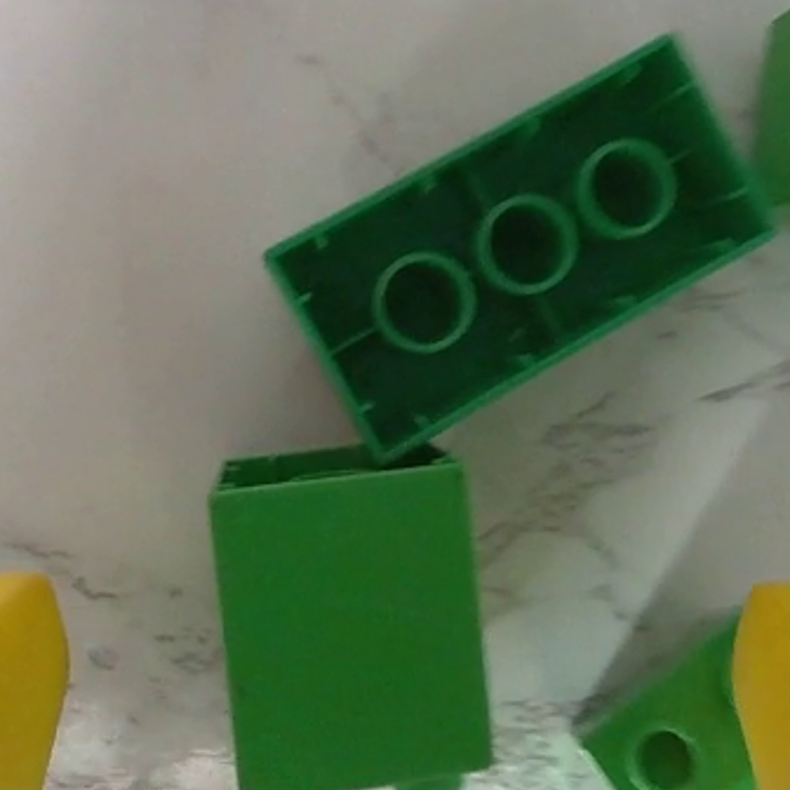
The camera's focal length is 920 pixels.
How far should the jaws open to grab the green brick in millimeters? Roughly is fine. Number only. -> 30
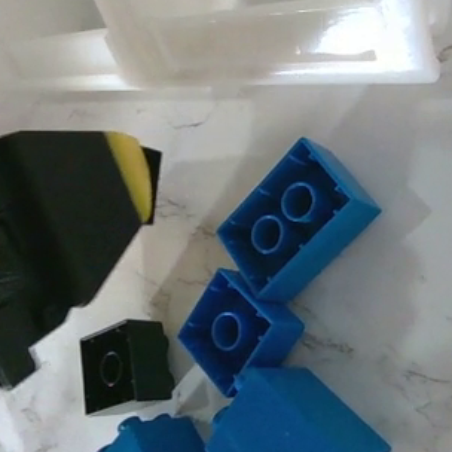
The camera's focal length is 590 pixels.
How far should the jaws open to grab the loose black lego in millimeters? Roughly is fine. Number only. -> 36
